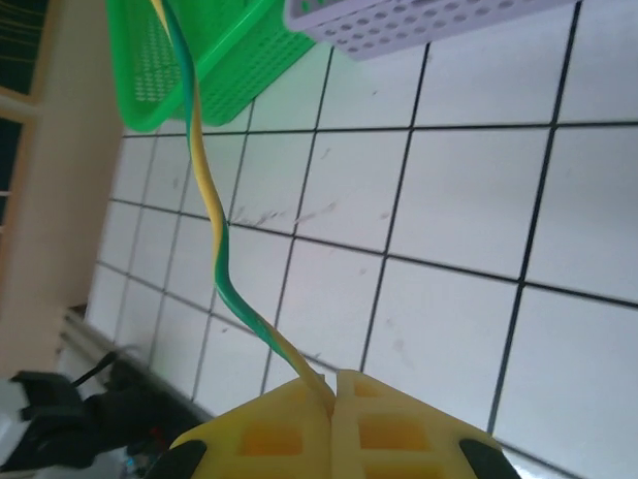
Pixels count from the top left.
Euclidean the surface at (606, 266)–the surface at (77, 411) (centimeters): 45.9
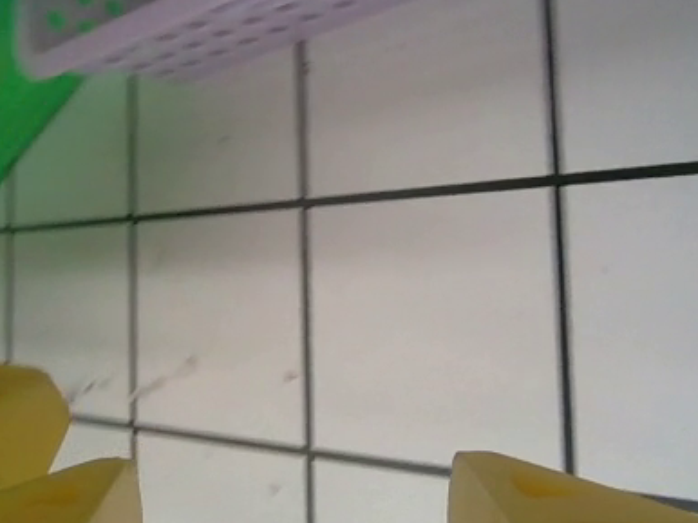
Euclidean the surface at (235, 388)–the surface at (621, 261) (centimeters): 16.3
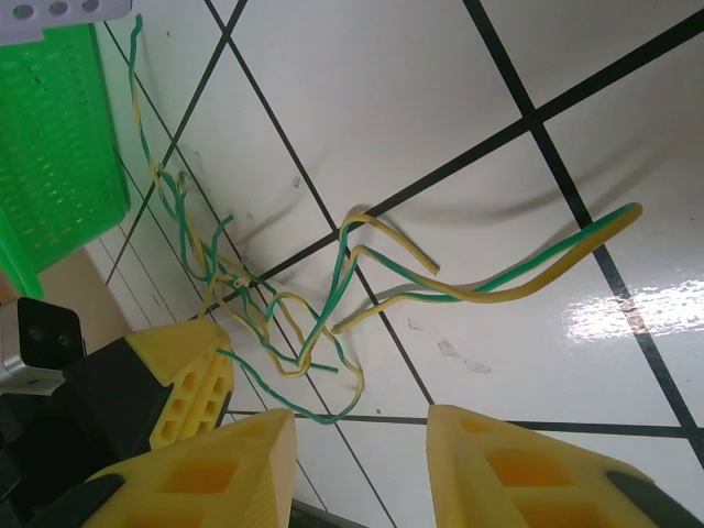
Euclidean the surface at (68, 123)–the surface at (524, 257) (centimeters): 30.0
